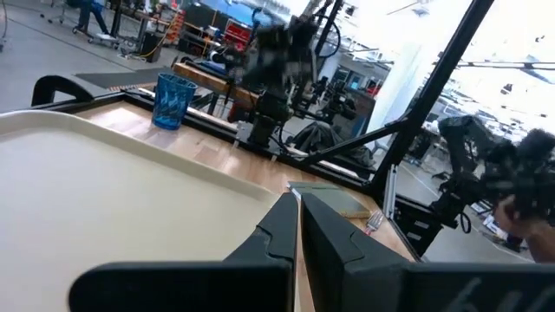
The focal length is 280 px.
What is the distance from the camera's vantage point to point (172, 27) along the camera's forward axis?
4.919m

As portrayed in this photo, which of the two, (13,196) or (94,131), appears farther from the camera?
(94,131)

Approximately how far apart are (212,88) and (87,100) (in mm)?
1150

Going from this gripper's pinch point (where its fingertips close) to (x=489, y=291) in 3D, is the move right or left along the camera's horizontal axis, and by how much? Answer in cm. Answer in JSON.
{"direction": "right", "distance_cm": 1.8}

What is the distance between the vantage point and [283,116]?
2.368 feet

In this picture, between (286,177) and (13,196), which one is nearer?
(13,196)

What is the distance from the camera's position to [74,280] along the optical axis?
0.833 feet

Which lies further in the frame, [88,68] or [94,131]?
[88,68]

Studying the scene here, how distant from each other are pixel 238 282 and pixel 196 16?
18.265 feet

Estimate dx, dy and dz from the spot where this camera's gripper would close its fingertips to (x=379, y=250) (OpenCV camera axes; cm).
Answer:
(1.3, 0.2, -4.6)

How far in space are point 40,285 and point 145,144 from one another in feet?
0.995

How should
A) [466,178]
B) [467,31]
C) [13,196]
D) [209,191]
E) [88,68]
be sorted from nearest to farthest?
[13,196], [209,191], [467,31], [466,178], [88,68]

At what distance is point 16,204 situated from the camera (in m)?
0.303

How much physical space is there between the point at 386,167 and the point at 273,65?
428 mm

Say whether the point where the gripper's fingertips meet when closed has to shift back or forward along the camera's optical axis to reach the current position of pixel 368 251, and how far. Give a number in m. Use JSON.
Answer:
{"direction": "back", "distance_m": 0.047}

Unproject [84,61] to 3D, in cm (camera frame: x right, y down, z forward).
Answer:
(-256.3, -127.8, 365.3)

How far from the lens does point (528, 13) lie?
3.841 metres

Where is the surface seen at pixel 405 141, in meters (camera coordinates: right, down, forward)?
(0.336, -0.044, 0.746)

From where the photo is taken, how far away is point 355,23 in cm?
489.4

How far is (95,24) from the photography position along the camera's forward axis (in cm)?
481.8

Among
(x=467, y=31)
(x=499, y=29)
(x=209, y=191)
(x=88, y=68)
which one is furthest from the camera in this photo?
(x=499, y=29)

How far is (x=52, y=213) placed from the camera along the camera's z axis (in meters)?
0.311

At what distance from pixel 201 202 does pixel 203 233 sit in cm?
7.6

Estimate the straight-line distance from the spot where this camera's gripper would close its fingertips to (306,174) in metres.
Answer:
0.648

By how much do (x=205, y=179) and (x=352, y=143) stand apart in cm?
41.3

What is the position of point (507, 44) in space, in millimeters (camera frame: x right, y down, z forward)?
(3308, -1647, 4022)

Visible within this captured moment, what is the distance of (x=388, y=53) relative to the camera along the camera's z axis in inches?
191.65
